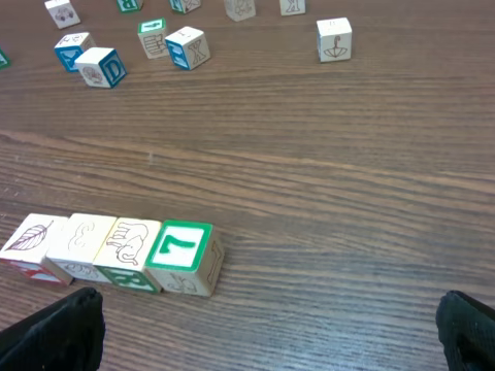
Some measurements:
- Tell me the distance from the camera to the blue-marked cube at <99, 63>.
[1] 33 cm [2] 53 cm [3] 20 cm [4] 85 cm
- 1
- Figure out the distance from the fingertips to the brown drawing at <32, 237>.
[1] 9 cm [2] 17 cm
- 2
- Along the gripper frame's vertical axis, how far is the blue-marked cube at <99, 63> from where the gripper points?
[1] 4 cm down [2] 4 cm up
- 2
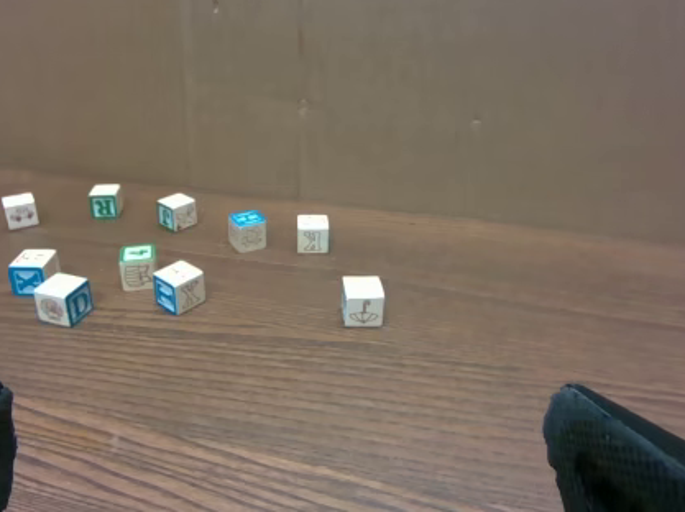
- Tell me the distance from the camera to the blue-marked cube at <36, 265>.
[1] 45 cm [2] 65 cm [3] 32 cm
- 1
